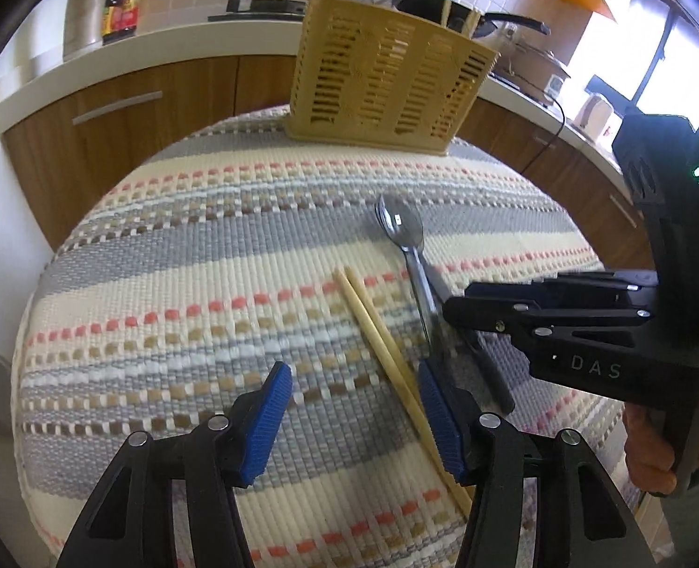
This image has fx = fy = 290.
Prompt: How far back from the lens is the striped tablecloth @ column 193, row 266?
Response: 151 mm

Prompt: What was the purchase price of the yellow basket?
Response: The photo cannot show its price.

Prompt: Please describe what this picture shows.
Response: Two gripper devices, one held by a hand, are positioned over a cloth-covered table with chopsticks, a spoon and a yellow basket in a kitchen.

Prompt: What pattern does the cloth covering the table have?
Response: Woven stripes with dashed rows

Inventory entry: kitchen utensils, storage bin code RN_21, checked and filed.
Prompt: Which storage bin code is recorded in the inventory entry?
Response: RN_21

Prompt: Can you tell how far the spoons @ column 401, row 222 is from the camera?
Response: 193 mm

